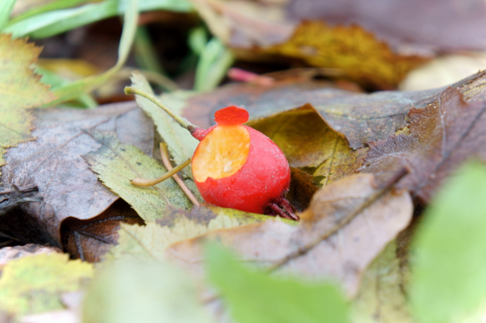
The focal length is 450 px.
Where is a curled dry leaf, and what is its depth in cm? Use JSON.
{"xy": [317, 235], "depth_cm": 6.5}
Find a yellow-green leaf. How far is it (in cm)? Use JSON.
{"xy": [175, 230], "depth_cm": 7.1}
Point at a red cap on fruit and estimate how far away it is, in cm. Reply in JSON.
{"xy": [231, 115], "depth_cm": 7.6}
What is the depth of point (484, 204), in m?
0.052
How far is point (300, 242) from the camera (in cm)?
6.5
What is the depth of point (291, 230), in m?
0.067
